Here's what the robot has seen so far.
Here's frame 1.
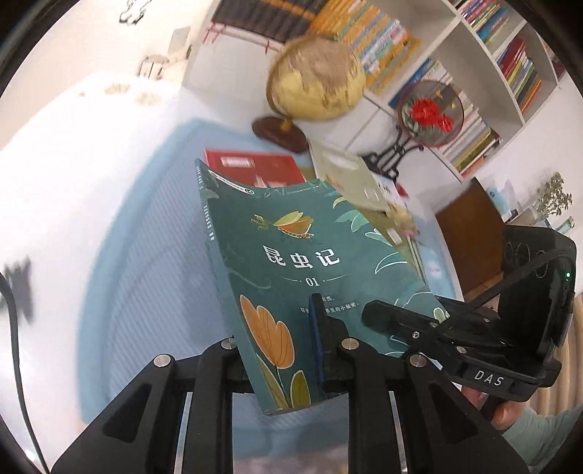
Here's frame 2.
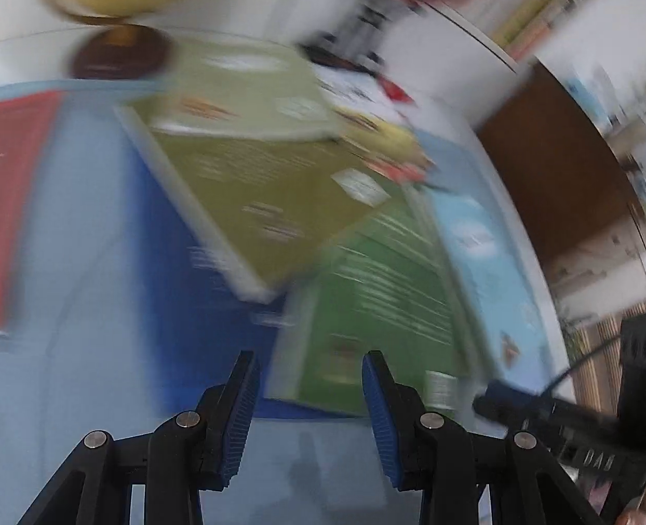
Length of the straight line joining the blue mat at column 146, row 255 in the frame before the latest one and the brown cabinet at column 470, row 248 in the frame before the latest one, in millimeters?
894 mm
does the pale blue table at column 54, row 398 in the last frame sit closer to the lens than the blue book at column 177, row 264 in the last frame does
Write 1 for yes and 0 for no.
1
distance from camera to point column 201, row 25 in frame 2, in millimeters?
342 mm
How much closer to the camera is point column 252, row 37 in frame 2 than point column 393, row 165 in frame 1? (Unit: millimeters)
207 mm
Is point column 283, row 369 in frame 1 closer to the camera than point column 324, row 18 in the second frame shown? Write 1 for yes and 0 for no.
1
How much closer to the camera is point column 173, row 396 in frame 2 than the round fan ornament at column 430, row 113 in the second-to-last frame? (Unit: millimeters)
282 mm
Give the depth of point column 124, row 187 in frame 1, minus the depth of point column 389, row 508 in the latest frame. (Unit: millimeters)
50 mm
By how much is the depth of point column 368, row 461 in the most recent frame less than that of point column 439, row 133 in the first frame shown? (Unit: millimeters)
280 mm
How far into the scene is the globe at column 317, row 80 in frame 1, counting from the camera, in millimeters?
290 mm
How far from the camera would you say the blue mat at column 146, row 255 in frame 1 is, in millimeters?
200 mm
